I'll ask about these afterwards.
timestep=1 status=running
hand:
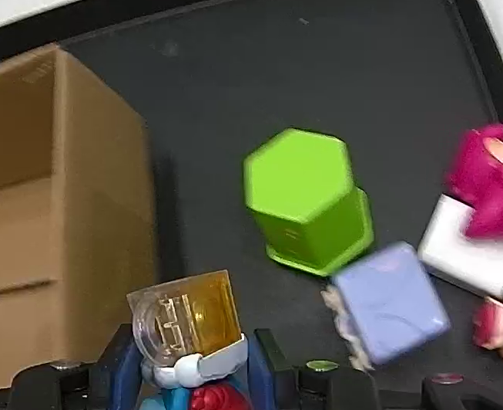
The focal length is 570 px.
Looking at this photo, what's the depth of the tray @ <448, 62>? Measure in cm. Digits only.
32.7
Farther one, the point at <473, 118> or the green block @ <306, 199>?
point at <473, 118>
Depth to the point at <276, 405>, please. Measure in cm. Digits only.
9.7
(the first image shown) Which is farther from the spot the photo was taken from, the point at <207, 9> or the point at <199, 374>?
point at <207, 9>
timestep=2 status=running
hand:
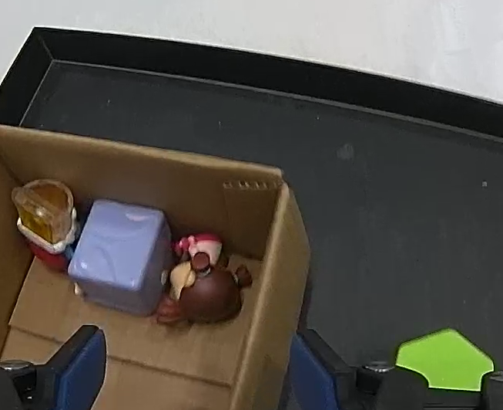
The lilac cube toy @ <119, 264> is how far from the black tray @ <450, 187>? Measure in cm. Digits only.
19.8
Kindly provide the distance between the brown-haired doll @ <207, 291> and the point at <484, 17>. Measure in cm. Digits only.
28.3
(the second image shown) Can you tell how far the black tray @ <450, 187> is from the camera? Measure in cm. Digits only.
33.3
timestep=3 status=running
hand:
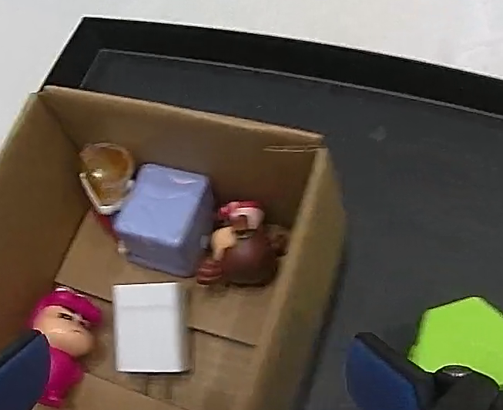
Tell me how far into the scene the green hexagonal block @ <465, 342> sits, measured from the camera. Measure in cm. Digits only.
25.1
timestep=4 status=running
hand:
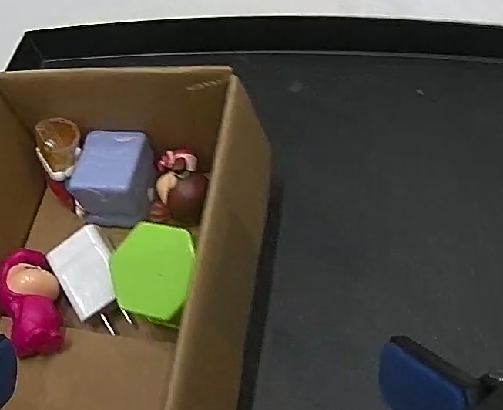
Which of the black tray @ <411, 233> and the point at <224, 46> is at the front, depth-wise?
black tray @ <411, 233>
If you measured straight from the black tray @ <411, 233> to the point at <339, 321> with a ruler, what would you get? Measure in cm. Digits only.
7.0
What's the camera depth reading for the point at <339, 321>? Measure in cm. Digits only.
32.5
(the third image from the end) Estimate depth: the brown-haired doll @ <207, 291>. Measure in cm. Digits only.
28.1
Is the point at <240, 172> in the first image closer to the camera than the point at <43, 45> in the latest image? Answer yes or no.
yes
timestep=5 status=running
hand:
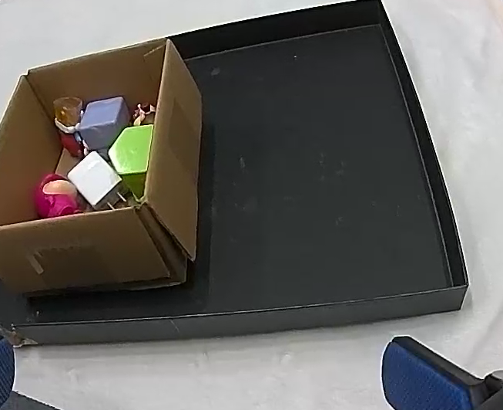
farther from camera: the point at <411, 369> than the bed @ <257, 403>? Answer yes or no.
no
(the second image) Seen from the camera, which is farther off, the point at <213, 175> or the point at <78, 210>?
point at <78, 210>
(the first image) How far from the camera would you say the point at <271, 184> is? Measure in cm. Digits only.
26.4
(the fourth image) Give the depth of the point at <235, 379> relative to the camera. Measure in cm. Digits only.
28.0
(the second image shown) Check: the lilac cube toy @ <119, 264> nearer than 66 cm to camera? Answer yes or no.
yes
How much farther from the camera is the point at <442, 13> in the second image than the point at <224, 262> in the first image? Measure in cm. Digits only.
7.5
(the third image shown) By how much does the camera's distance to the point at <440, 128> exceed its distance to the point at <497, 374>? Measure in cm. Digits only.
11.4
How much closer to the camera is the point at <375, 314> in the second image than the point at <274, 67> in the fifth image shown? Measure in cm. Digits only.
28.9
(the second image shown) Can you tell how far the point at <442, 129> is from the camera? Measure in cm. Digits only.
34.8
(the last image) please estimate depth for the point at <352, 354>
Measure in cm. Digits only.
40.1
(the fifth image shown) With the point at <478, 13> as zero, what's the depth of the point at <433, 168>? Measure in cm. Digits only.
-12.4
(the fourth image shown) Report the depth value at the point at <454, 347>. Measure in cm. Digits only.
30.7
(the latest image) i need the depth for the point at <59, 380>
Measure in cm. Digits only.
43.2
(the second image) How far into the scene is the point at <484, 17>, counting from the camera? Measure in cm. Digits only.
38.2
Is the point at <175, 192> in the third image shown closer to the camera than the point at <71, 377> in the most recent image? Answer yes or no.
yes
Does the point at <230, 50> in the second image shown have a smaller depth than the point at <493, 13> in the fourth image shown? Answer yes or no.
yes
